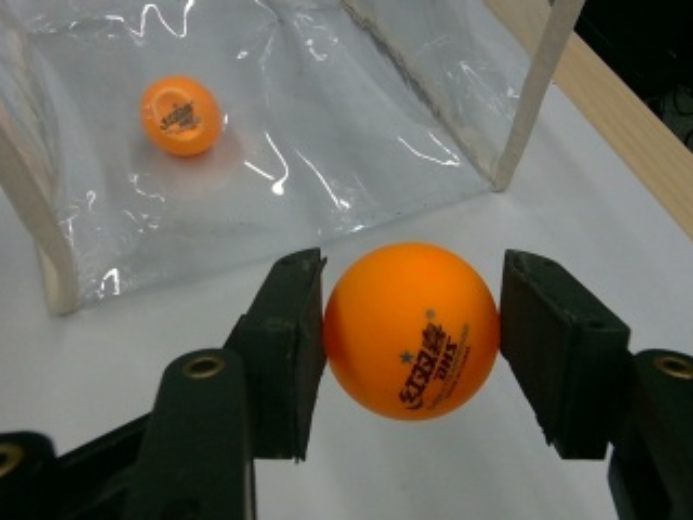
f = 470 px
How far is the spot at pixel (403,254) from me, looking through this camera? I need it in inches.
3.3 inches
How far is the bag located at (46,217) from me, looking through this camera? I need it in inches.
6.2 inches
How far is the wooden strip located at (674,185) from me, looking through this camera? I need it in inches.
13.2 inches
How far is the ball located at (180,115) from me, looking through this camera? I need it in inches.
9.6 inches
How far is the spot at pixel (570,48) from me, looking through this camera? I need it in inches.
16.2 inches
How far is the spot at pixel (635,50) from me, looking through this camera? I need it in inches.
51.3 inches
